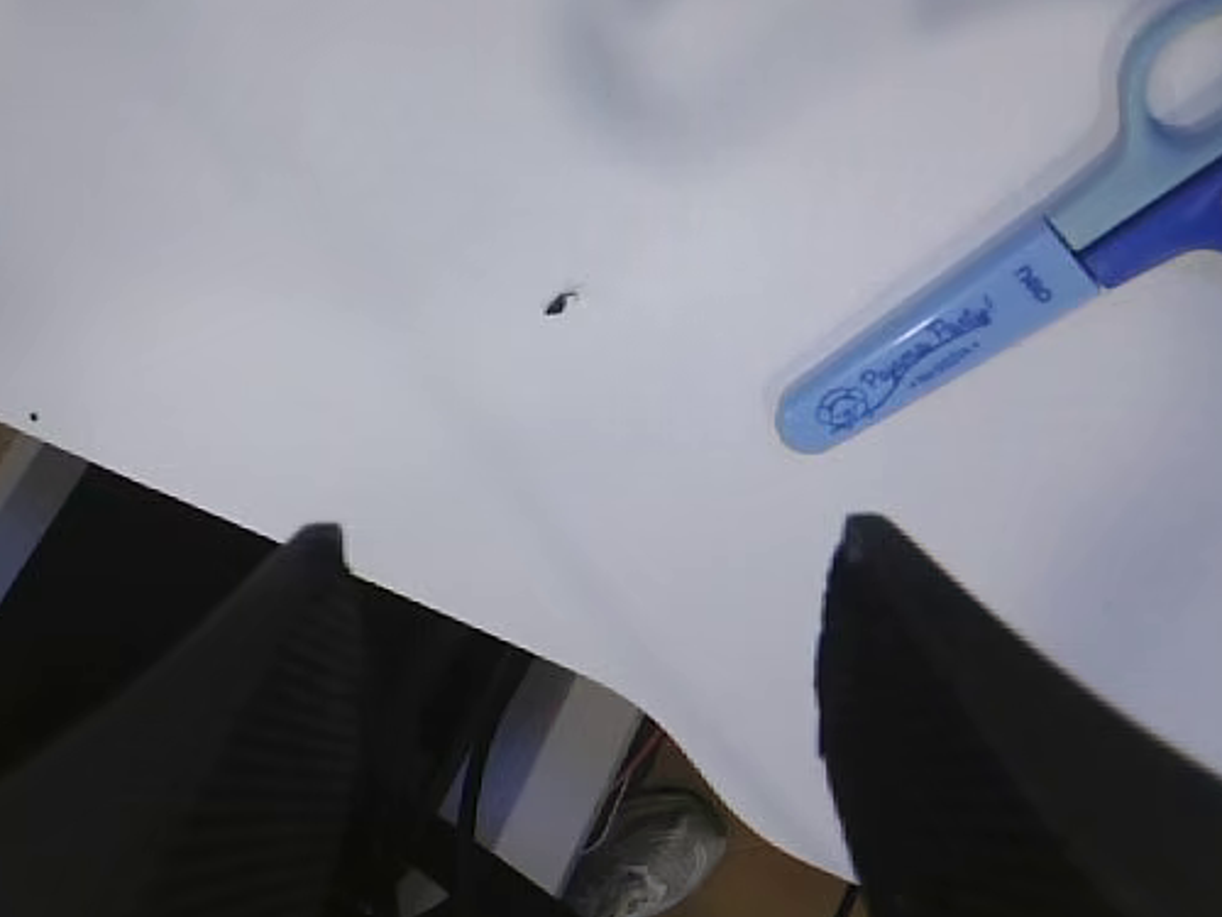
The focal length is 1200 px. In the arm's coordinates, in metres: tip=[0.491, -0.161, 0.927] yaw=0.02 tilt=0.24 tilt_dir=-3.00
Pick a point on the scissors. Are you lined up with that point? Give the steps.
Scissors: at (1152, 206)
Where the gripper would land: (729, 144)
Offset right in the picture ~ 0.077 m
Offset up in the picture ~ -0.004 m
Picture right, in the arm's axes = (cos(yaw), sin(yaw)) = (cos(0.02), sin(0.02)) = (1.000, 0.020)
Picture up, in the arm's axes = (-sin(yaw), cos(yaw)) = (-0.020, 1.000)
Move = offset right * picture right + offset up * picture up = 0.077 * (1.000, 0.020) + (-0.004) * (-0.020, 1.000) = (0.077, -0.002) m
New position = tip + move = (0.491, -0.161) + (0.077, -0.002) = (0.568, -0.163) m
Length of the move = sqrt(0.077**2 + (-0.002)**2) = 0.077 m
Lined up (within 0.02 m)? 0.077 >= 0.02, so no
